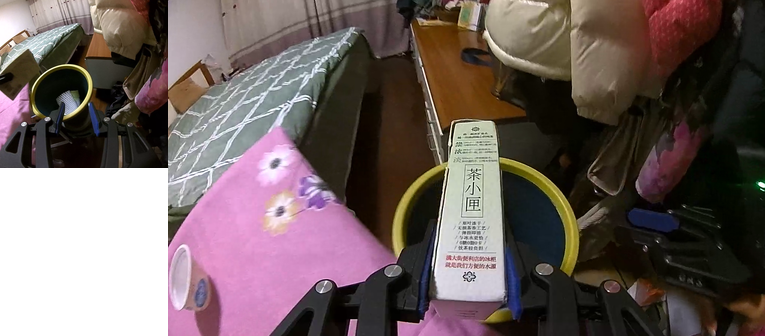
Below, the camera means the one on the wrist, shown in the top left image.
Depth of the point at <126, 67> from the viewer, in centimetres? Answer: 52.3 centimetres
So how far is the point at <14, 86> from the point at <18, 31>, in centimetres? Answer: 324.3 centimetres
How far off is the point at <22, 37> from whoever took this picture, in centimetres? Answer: 174.3 centimetres
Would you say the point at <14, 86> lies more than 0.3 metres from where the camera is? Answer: no
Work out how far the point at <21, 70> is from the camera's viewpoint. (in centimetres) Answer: 14.5 centimetres
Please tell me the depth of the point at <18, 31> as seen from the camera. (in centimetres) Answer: 162.1 centimetres
